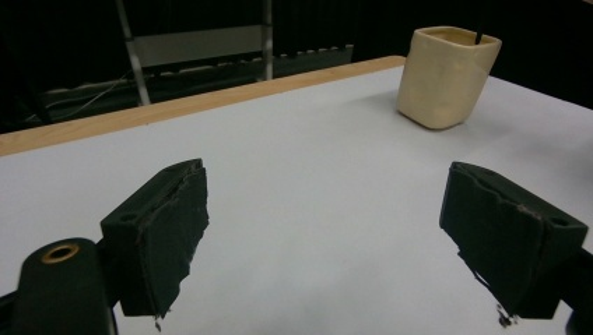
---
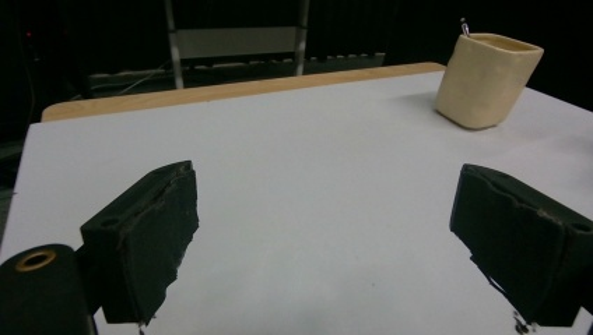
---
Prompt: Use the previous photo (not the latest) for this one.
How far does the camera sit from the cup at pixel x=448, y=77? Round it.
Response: 35 cm

